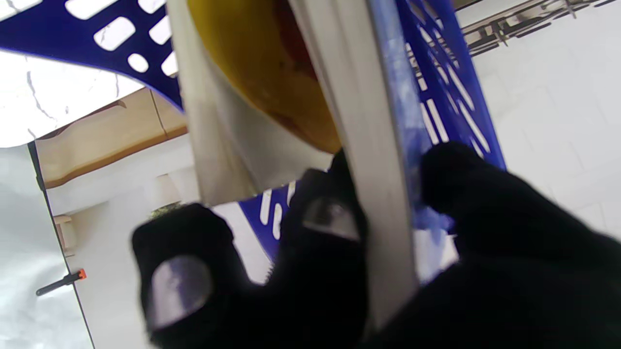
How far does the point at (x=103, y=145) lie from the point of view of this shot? The depth is 52.4 cm.
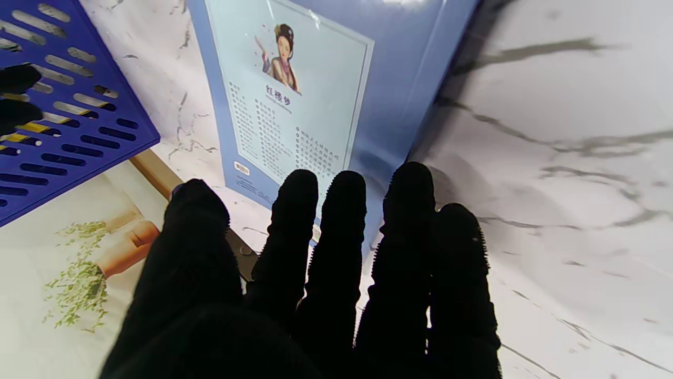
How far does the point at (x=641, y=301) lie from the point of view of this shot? The depth is 9.2 cm.
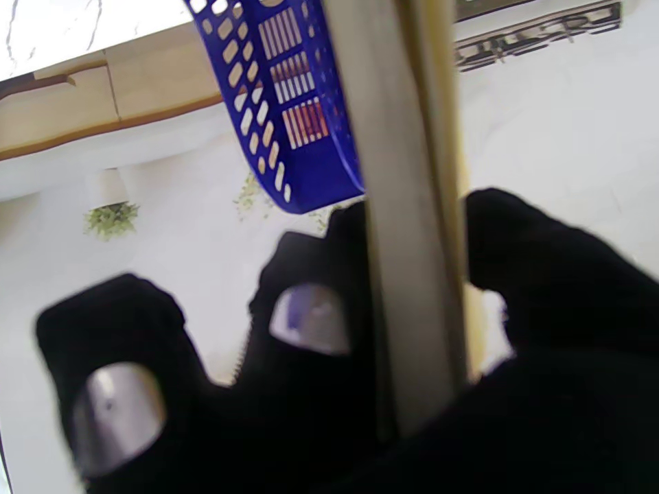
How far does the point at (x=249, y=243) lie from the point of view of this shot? The depth is 64.2 cm.
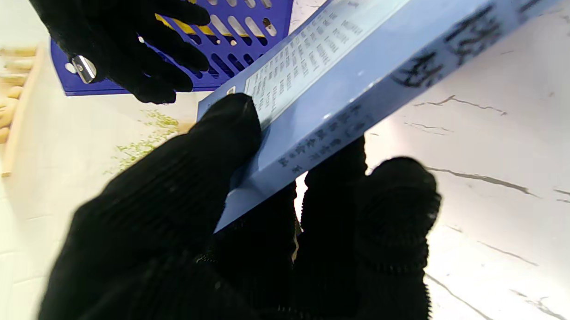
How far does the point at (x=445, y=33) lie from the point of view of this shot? The depth is 7.0 cm.
